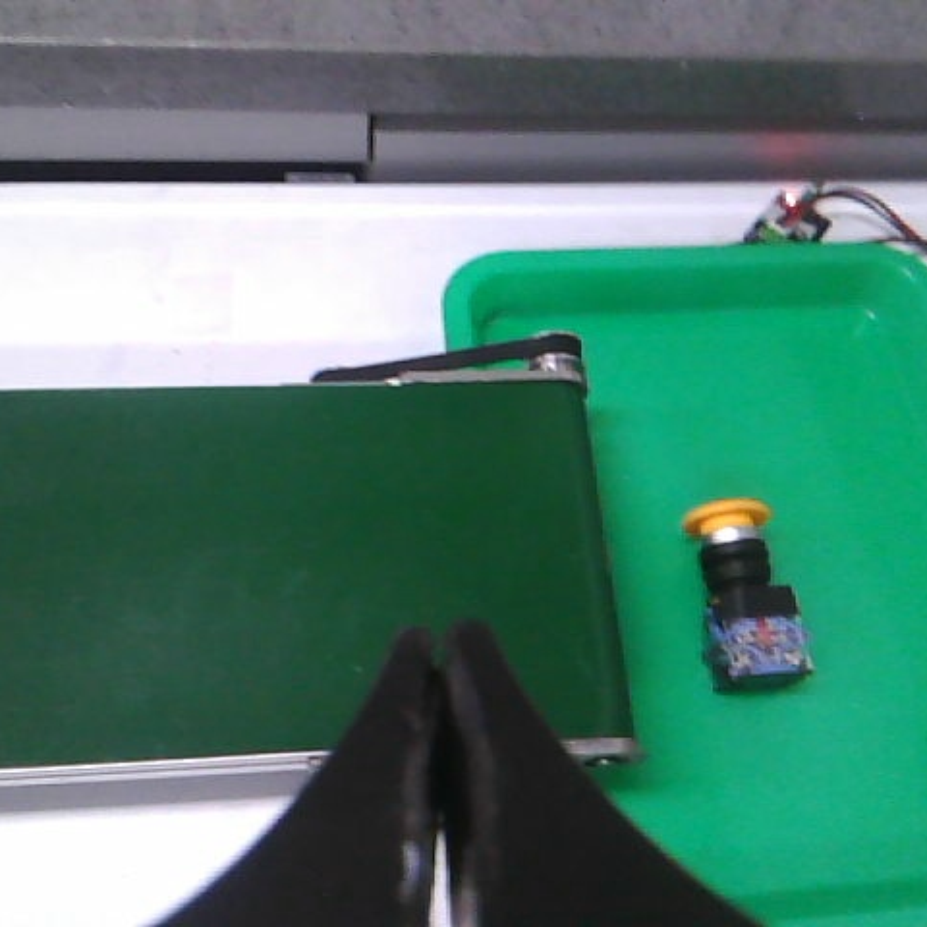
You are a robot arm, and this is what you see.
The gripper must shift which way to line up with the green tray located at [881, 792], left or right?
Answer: Right.
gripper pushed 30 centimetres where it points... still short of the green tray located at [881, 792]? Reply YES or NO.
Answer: NO.
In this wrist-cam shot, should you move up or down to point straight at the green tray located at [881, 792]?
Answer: Down.
